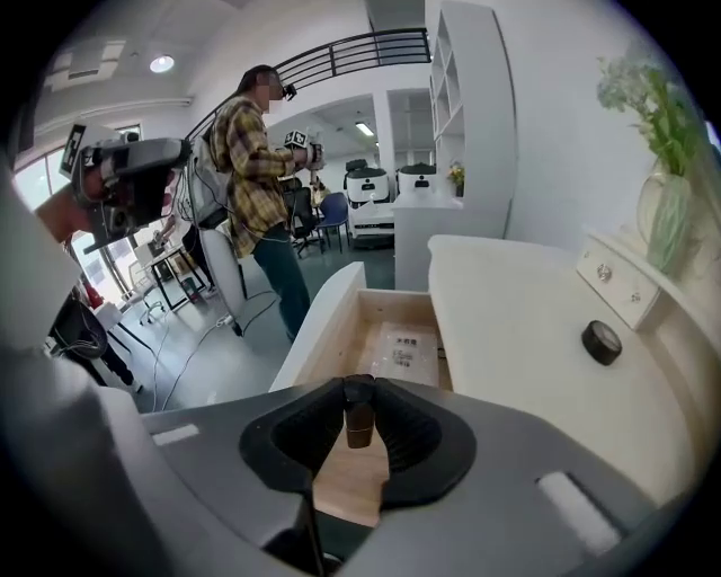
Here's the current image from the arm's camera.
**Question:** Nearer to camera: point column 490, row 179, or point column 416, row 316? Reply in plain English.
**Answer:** Comparing point column 490, row 179 and point column 416, row 316, the smaller distance from the camera belongs to point column 416, row 316.

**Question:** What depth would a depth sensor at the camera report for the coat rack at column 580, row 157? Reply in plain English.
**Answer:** I'd need a view that shows the coat rack, and this one doesn't.

